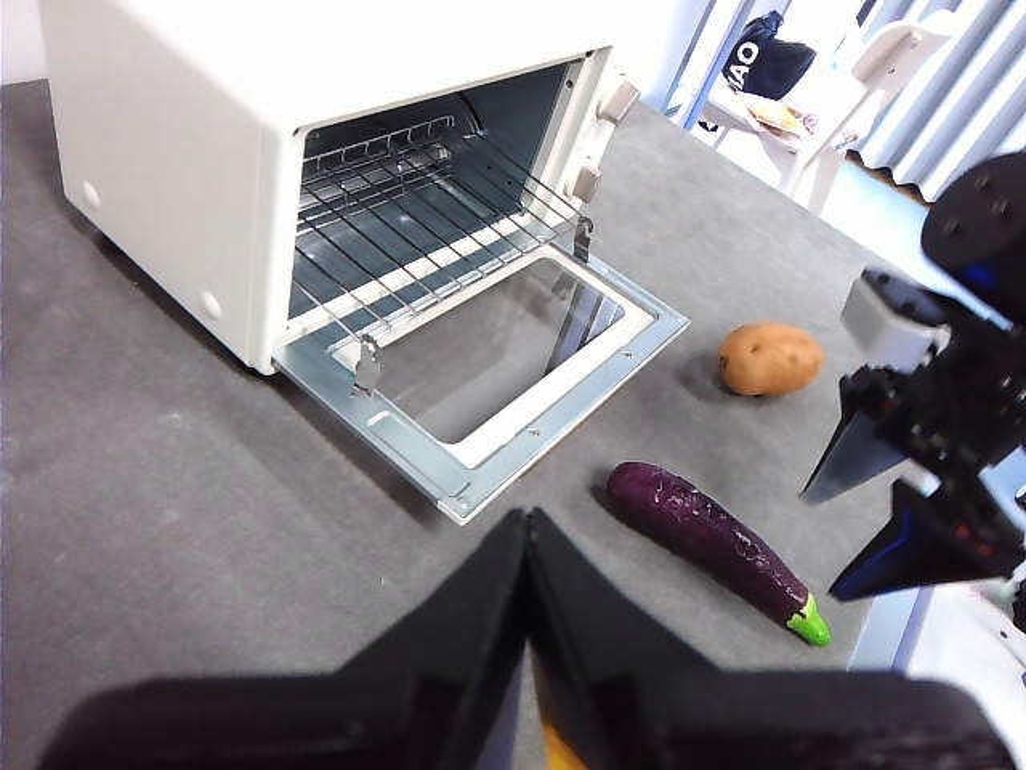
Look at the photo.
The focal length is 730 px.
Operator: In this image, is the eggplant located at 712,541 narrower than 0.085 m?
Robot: Yes.
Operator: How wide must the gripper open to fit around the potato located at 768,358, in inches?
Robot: 2.5
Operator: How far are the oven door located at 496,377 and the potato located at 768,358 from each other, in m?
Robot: 0.225
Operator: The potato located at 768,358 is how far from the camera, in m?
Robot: 0.594
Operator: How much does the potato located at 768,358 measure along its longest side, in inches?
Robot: 3.5
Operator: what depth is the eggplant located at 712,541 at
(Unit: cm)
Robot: 47.0
